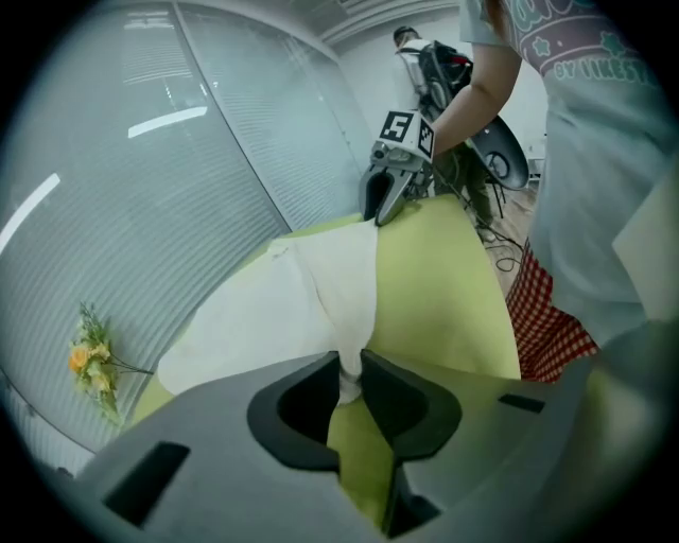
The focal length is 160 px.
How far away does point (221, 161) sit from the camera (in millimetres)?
408

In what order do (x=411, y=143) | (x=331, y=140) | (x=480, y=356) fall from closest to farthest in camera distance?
(x=480, y=356)
(x=411, y=143)
(x=331, y=140)

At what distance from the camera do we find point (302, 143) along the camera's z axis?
0.740m

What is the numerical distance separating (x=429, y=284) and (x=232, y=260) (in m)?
0.558

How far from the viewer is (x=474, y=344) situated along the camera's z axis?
0.085 metres

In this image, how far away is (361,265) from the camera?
19.0 cm

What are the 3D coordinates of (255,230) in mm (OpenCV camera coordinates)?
(-328, -149, 539)

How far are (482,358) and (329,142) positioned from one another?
1.329m

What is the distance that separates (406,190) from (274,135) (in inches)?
29.36

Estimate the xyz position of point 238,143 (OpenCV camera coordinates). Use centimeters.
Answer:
(-40.2, -48.6, 44.7)

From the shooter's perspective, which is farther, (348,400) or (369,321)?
(369,321)

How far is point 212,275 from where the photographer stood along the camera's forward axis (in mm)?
411

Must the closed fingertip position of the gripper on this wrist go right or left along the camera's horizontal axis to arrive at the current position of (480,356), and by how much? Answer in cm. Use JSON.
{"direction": "right", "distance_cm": 8.1}

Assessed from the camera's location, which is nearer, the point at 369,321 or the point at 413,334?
the point at 413,334

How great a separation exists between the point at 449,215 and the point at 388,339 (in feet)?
0.659

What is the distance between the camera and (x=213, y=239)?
1.366 ft

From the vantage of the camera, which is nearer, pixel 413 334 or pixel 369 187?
pixel 413 334

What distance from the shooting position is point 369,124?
5.585 feet

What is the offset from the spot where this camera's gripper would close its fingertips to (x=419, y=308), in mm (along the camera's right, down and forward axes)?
(57, -21, 18)

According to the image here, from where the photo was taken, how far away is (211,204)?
0.404m

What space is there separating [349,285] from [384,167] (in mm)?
223

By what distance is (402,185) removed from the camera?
22.9cm

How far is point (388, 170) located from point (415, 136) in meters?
0.072

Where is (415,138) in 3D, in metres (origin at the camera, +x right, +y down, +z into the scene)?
(0.102, -0.190, 0.179)

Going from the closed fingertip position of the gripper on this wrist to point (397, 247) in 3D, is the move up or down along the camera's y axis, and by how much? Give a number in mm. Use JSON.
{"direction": "up", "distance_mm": 84}

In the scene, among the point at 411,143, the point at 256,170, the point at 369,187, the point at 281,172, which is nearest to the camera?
the point at 411,143

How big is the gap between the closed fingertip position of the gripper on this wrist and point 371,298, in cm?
5.6
